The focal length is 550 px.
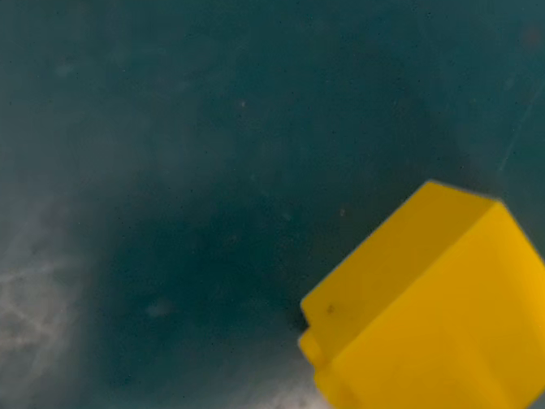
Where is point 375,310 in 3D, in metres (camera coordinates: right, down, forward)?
(0.018, 0.016, 0.092)

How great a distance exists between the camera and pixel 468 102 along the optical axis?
0.115 meters

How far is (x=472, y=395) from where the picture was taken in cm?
9.3

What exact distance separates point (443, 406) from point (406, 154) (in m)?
0.048

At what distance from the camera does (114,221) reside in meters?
0.113

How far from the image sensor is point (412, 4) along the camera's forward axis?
0.109 meters

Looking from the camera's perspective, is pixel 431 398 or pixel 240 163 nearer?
pixel 431 398

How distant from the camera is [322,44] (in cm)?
10.9

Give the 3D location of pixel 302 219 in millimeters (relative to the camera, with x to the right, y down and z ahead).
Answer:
(7, 3, 116)

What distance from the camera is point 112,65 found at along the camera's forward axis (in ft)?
0.351

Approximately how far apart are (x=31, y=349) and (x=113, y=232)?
1.05 inches

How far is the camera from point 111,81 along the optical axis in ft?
0.352

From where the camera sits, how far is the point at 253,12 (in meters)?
0.107

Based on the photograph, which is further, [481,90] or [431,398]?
[481,90]

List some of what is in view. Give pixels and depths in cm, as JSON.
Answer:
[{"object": "yellow cube brick", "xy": [447, 334], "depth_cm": 9.1}]

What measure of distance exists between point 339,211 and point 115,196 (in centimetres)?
4.5
